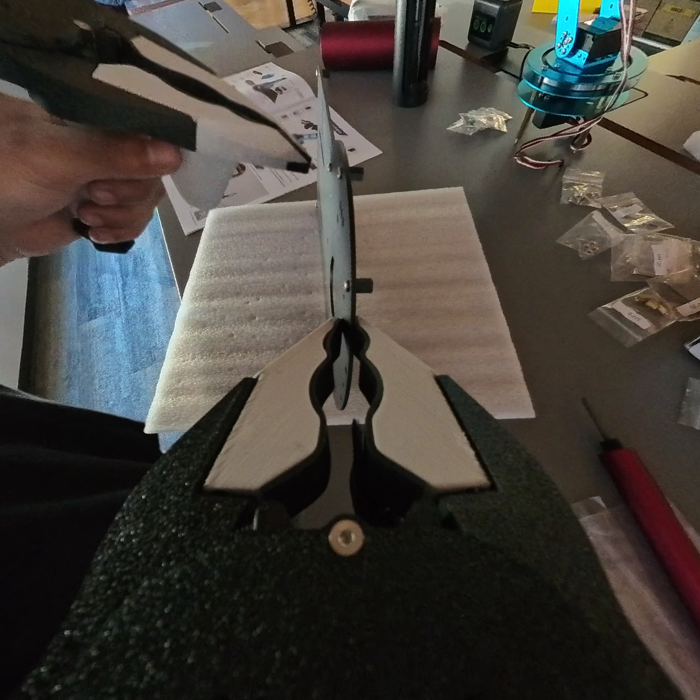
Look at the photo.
Operator: Can you tell how far the white foam sheet near (416, 284) is from the camera?
Robot: Roughly 28.9 cm.
Operator: Pixel (228, 23) is how far from the camera?
Robot: Roughly 203.9 cm.
Operator: I'd like to know how much farther pixel (497, 24) is than pixel (216, 310) from where the camera is.
Robot: Roughly 20.4 cm.
Operator: between pixel (5, 61) and pixel (459, 281) which is further from camera
Robot: Pixel (459, 281).
